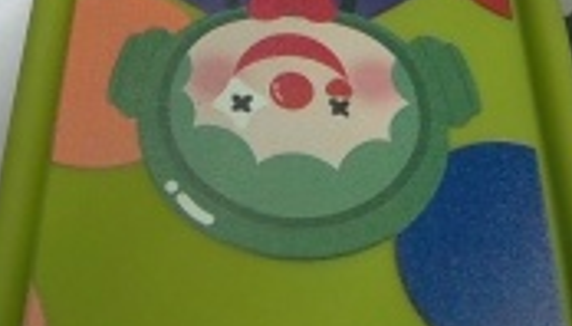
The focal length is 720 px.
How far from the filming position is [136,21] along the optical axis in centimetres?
9.2

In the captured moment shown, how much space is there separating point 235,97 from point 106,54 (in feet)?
0.056

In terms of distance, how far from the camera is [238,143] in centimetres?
8.4

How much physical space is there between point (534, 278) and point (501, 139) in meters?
0.017

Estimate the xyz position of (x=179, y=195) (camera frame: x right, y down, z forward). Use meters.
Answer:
(-0.012, 0.004, 0.080)

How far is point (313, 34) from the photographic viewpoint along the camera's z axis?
93 mm

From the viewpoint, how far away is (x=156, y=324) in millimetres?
73

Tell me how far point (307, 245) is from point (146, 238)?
1.8cm

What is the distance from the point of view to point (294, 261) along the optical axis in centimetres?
7.7

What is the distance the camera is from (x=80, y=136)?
8.3 centimetres

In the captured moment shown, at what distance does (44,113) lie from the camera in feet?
0.273

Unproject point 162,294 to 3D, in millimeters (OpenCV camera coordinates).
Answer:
(-13, 14, 74)

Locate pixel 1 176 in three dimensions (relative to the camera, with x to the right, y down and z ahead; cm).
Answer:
(-3.3, 0.1, 8.0)

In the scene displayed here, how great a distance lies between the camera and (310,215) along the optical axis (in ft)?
0.262

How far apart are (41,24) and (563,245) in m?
0.067

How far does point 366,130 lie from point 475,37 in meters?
0.020

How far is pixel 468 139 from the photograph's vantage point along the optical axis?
0.283ft

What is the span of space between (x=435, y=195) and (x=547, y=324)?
0.059 feet
